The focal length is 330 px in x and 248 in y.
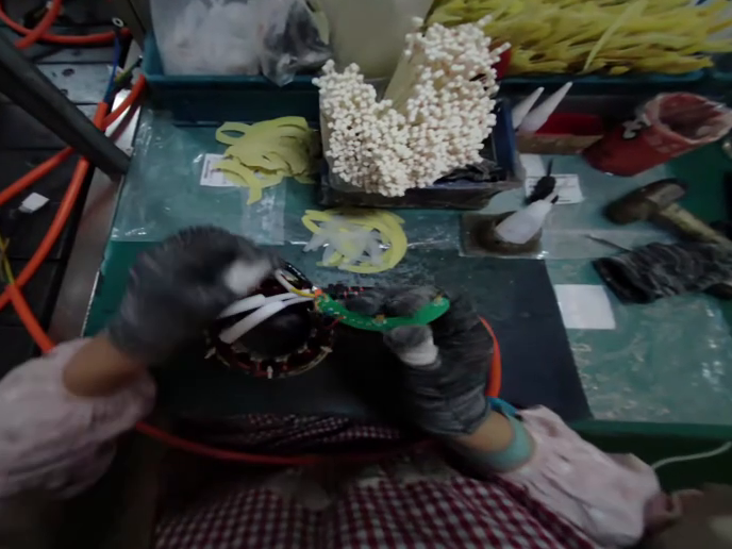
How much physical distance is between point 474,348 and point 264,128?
396mm

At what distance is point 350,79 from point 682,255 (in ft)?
1.316

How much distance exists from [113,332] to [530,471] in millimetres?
309

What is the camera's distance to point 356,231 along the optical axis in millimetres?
392

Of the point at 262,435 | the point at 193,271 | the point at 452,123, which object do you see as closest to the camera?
the point at 193,271

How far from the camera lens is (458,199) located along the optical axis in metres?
0.407

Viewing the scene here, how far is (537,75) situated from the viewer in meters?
0.380

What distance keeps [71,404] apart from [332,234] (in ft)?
1.003

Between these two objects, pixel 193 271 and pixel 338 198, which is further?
pixel 338 198

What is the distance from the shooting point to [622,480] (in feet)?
0.938

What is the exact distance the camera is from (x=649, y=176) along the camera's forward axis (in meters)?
0.501

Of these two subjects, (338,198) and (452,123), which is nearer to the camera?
(452,123)

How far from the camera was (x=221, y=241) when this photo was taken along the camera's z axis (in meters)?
0.190

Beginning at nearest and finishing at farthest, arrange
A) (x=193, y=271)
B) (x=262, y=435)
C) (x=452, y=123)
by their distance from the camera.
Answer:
1. (x=193, y=271)
2. (x=452, y=123)
3. (x=262, y=435)

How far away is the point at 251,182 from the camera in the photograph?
14.71 inches

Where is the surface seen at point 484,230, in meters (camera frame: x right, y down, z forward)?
(0.125, -0.068, 0.421)

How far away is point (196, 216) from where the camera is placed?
1.171 ft

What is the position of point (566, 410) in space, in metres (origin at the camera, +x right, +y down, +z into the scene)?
(0.182, 0.171, 0.394)

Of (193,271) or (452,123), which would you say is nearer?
(193,271)

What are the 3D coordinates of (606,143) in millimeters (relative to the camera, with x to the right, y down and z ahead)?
(262, -202, 459)

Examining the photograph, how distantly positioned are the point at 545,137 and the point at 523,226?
0.517 feet

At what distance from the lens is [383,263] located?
0.389 meters

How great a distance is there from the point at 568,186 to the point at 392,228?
22.5 cm
